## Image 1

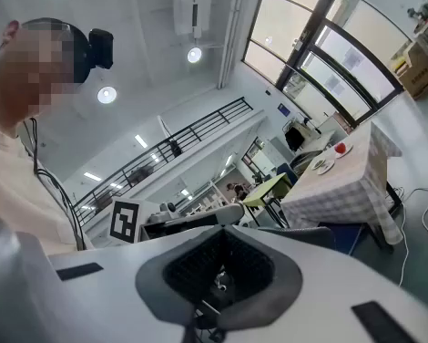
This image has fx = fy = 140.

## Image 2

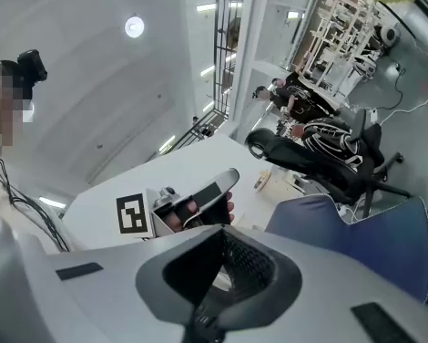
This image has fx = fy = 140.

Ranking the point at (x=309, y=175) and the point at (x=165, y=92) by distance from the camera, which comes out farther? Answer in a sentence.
From the camera's viewpoint, the farther of the point at (x=309, y=175) and the point at (x=165, y=92) is the point at (x=165, y=92).
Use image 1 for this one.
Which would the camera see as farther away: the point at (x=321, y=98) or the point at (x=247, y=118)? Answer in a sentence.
Depth comparison of the point at (x=321, y=98) and the point at (x=247, y=118): the farther is the point at (x=247, y=118).
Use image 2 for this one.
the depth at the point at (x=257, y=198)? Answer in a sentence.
Along the camera's viewing axis, the point at (x=257, y=198) is 2.25 m out.
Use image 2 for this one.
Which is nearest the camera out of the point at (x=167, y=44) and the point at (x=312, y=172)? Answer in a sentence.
Between the point at (x=167, y=44) and the point at (x=312, y=172), the lens is nearest to the point at (x=312, y=172).
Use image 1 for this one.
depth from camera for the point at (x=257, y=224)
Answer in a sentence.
The distance between the lens and the point at (x=257, y=224) is 2.85 m.
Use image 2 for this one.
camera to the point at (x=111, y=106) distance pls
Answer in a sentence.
The point at (x=111, y=106) appears at a camera distance of 3.43 m.
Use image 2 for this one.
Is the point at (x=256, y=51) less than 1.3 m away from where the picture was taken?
No.
